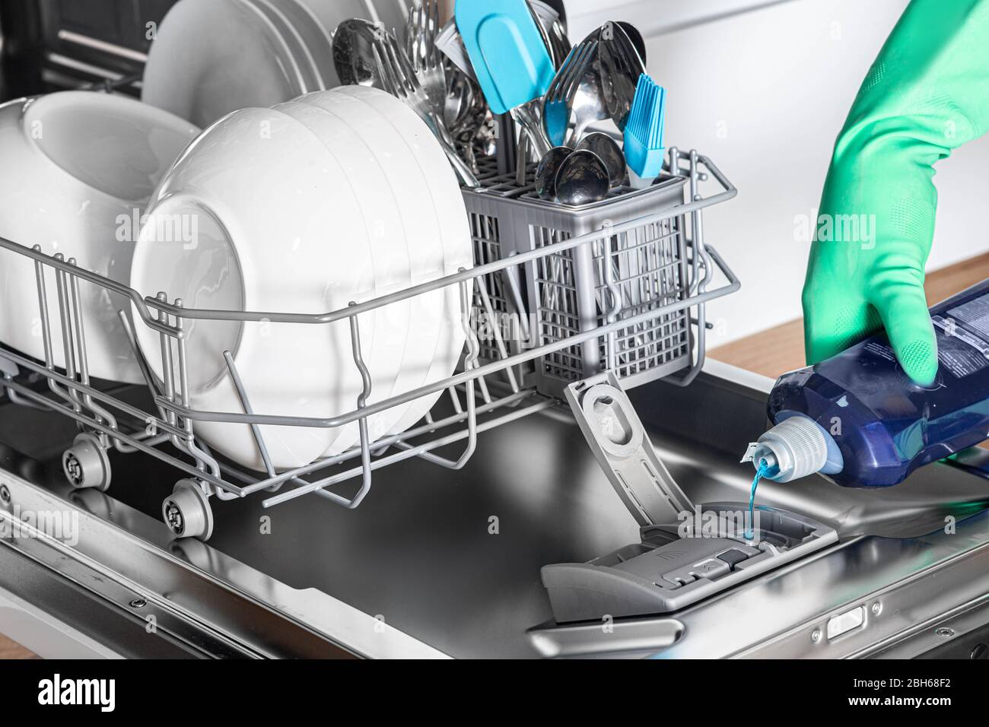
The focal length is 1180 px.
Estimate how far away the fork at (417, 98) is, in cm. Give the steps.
Edge pixels: (375, 24), (467, 186)
True size parallel to the image plane: about 13.2 cm
Size in pixels = sqrt((467 - 375)^2 + (186 - 24)^2) = 186 px
Distance from the camera = focal length * true size / size in pixels = 1180 * 13.2 / 186 = 83.7 cm
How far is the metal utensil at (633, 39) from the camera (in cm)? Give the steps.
Edge pixels: (618, 21), (646, 61)
True size parallel to the image plane: about 3.2 cm
Size in pixels = sqrt((646 - 618)^2 + (61 - 21)^2) = 49 px
Distance from the camera = focal length * true size / size in pixels = 1180 * 3.2 / 49 = 77.1 cm
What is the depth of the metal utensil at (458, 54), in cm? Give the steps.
Edge pixels: (448, 21), (474, 81)
True size parallel to the image plane: about 4.4 cm
Size in pixels = sqrt((474 - 448)^2 + (81 - 21)^2) = 65 px
Distance from the camera = focal length * true size / size in pixels = 1180 * 4.4 / 65 = 79.9 cm
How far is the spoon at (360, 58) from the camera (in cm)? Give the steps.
Edge pixels: (357, 18), (357, 85)
True size parallel to the image plane: about 4.8 cm
Size in pixels = 85 - 18 = 67 px
Distance from the camera = focal length * true size / size in pixels = 1180 * 4.8 / 67 = 84.5 cm
